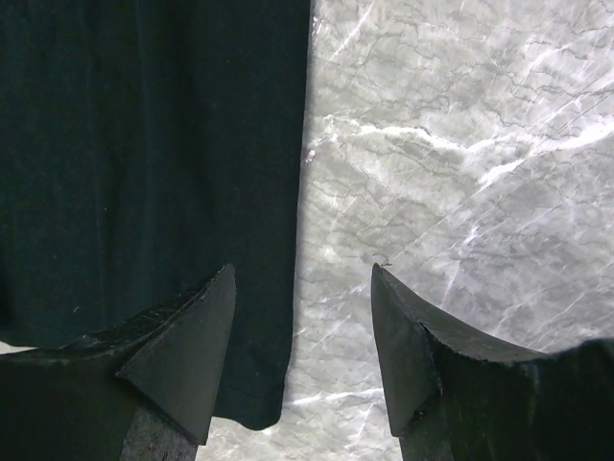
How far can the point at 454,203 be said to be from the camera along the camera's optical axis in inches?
7.36

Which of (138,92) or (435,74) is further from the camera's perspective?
(138,92)

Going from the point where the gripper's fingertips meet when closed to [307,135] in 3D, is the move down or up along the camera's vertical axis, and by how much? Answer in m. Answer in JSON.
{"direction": "up", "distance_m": 0.065}

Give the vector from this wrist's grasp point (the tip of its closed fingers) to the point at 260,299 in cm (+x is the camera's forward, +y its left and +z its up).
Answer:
(6.9, 2.6, -2.2)

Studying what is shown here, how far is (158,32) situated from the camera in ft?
0.609

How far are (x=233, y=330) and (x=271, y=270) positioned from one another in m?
0.047

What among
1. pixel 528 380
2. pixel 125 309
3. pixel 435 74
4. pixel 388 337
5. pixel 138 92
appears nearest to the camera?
pixel 528 380

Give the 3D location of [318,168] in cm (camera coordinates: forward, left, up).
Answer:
(19.3, -0.2, 3.1)

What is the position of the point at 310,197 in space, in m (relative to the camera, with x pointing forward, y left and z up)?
(0.198, 0.002, 0.016)

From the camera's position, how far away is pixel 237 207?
205mm

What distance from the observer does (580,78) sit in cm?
16.4

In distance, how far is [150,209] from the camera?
8.43 inches

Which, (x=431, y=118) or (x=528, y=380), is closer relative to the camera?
(x=528, y=380)

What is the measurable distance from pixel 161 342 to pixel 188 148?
0.467 ft

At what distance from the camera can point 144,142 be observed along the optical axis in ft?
0.669

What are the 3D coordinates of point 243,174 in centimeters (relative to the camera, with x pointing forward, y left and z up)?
(20.0, 3.8, 2.9)

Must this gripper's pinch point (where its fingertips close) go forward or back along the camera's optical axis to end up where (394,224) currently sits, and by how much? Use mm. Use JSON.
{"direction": "forward", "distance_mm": 45}

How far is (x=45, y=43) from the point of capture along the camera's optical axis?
0.645 feet

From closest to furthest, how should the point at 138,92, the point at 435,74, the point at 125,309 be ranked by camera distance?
the point at 435,74 → the point at 138,92 → the point at 125,309

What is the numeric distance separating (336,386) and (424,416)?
0.536 feet

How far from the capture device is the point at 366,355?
21.9 cm

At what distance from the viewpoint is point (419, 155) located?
183 mm

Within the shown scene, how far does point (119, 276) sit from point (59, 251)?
4.3 centimetres

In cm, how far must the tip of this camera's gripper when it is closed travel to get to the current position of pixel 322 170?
6.6

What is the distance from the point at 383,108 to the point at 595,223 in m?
0.116
